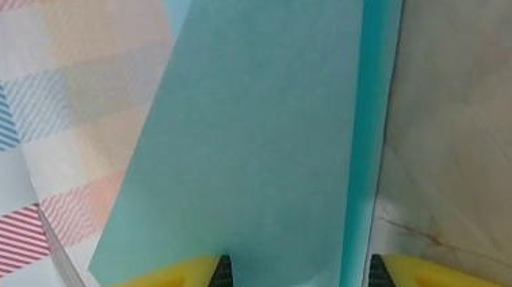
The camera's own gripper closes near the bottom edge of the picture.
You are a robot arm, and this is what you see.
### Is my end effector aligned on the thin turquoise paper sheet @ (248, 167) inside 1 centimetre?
no

